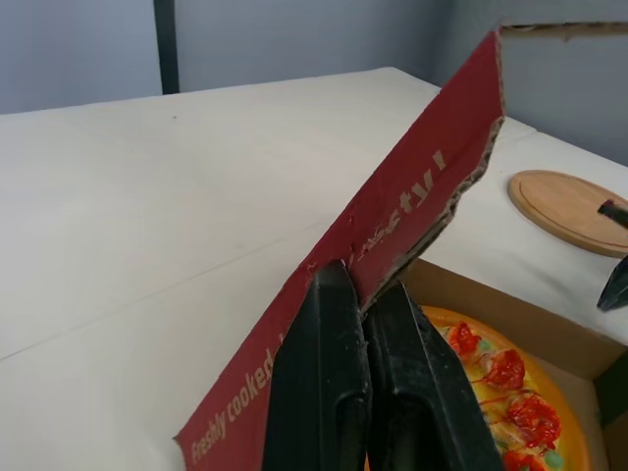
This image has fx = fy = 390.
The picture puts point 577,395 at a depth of 297 millimeters.
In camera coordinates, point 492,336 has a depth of 303 millimeters.
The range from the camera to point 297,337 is 66 millimeters.
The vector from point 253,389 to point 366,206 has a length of 73 millimeters.
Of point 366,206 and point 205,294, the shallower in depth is point 366,206.
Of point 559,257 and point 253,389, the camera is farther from point 559,257.
